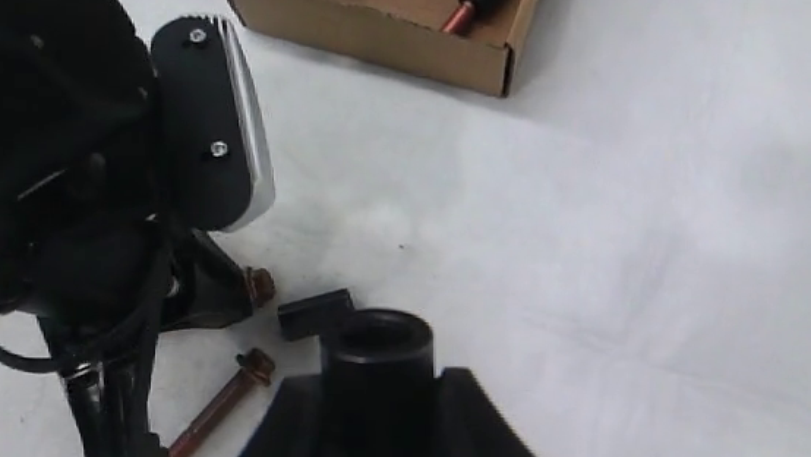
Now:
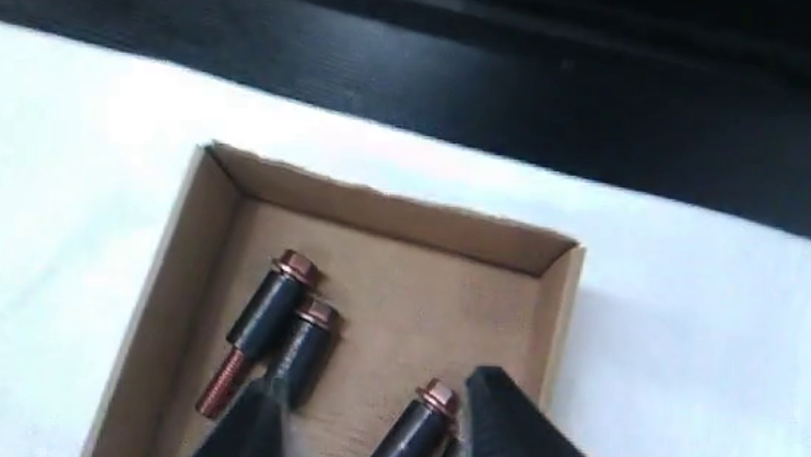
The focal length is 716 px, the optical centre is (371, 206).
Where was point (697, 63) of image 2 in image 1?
out of view
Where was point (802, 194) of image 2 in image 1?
out of view
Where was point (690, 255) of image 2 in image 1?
out of view
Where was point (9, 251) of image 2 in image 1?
out of view
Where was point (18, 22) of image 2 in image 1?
out of view
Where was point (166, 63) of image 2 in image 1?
out of view
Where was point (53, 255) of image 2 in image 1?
out of view
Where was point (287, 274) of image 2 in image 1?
out of view
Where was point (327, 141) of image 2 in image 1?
out of view
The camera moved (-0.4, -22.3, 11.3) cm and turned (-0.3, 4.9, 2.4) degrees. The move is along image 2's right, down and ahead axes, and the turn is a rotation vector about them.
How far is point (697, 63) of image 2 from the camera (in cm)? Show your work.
Same point in image 1: out of view, so can't triangulate
Depth by eye ≈ 31.4 cm
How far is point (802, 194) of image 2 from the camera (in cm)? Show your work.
Same point in image 1: out of view, so can't triangulate
Depth by eye ≈ 30.7 cm
